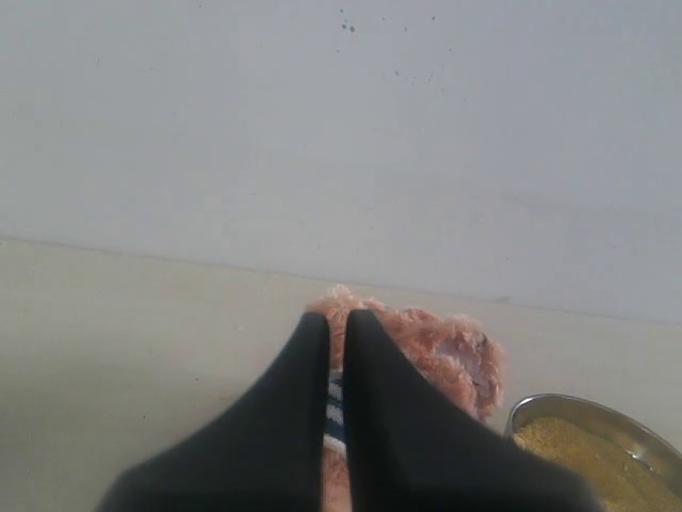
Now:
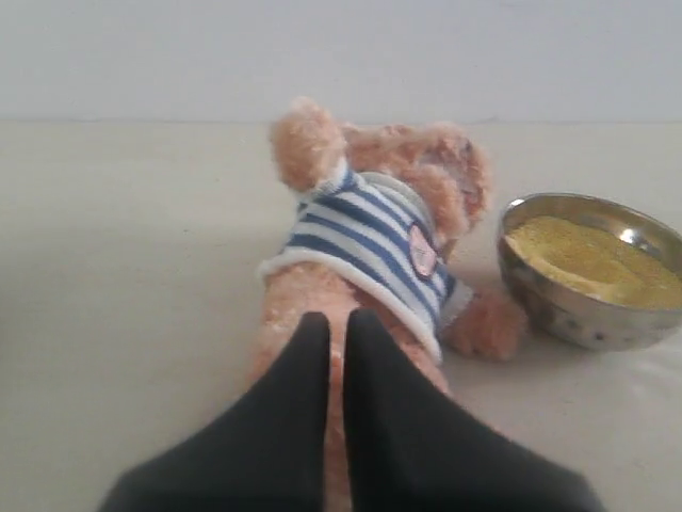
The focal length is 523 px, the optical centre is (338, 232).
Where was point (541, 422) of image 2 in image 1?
out of view
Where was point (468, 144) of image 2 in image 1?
[484, 339]
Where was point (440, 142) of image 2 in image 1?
[458, 334]
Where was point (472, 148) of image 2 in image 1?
[488, 343]
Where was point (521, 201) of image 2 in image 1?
[531, 399]
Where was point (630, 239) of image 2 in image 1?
[637, 455]
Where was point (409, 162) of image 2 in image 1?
[427, 350]
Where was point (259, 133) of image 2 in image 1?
[282, 285]
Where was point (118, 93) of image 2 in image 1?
[161, 232]
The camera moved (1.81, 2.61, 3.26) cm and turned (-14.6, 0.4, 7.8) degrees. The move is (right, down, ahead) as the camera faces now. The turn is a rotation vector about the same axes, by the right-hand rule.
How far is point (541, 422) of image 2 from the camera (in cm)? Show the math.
Match in image 1: out of view, so can't triangulate
Estimated depth ≈ 32.9 cm
